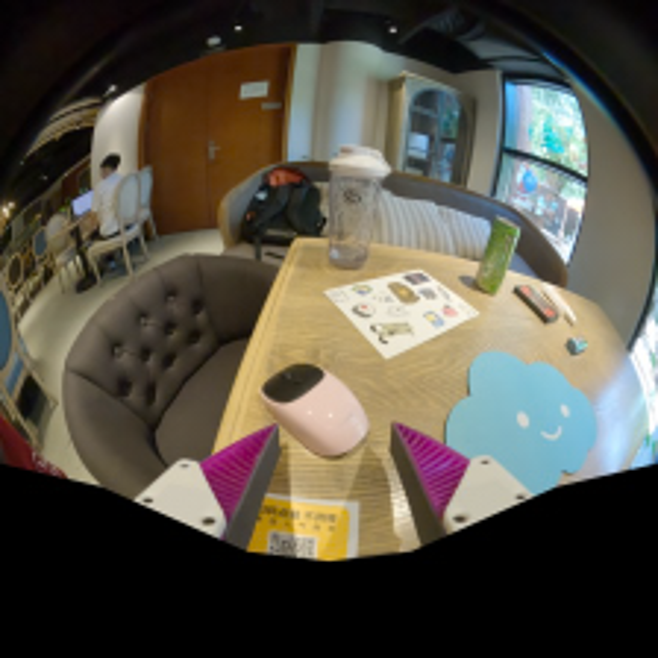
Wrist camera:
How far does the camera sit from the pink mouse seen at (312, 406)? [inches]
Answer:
8 in
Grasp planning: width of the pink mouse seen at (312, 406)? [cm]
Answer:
6 cm
